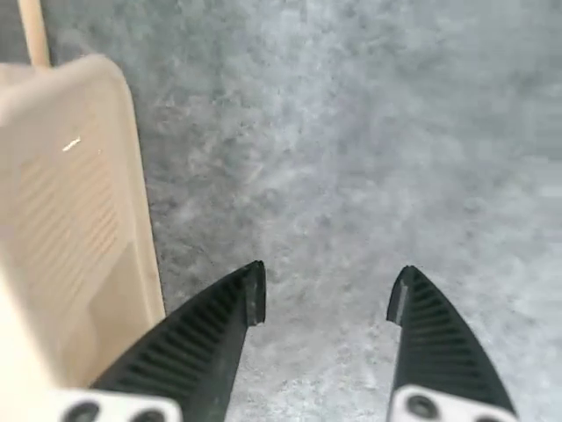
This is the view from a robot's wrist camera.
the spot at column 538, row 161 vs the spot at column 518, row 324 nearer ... The spot at column 538, row 161
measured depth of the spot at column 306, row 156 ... 14.9 cm
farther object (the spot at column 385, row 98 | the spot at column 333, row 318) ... The spot at column 333, row 318
